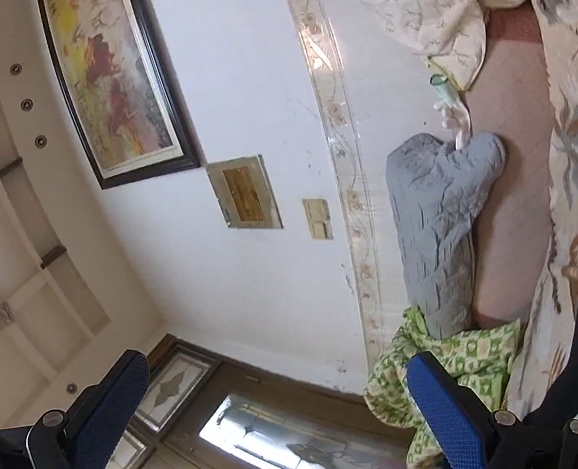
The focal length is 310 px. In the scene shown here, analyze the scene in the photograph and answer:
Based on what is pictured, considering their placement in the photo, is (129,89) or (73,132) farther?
(73,132)

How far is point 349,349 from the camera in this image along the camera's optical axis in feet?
4.904

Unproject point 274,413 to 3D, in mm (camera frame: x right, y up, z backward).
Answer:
(-76, -1039, -1590)

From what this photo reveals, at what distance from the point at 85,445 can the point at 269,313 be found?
65.94 inches

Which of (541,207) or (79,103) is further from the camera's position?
(79,103)

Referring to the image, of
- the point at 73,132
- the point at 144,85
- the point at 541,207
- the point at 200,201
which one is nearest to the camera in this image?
the point at 541,207

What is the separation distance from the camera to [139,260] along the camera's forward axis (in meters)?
2.164

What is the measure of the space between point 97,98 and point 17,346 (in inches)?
68.74

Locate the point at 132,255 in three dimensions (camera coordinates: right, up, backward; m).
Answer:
(-1.220, -0.146, -2.198)

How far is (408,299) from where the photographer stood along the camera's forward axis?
1.042m

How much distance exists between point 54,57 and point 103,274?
1700 mm

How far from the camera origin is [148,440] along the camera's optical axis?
156.2 cm

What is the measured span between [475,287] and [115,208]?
6.963 ft

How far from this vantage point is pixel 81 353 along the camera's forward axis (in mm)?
1883

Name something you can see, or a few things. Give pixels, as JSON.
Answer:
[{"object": "door glass", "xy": [320, 446]}]

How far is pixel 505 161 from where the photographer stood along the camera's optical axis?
1.528 ft

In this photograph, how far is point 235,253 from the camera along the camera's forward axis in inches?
60.27

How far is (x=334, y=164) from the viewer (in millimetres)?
1003
